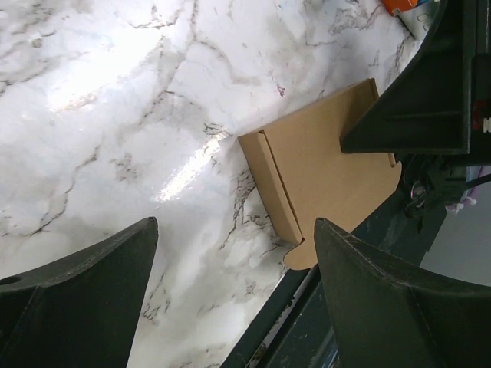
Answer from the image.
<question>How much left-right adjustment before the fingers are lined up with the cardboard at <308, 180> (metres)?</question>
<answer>right 0.049 m</answer>
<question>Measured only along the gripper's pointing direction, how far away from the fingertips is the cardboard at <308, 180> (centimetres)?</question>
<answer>approximately 5.8 cm</answer>
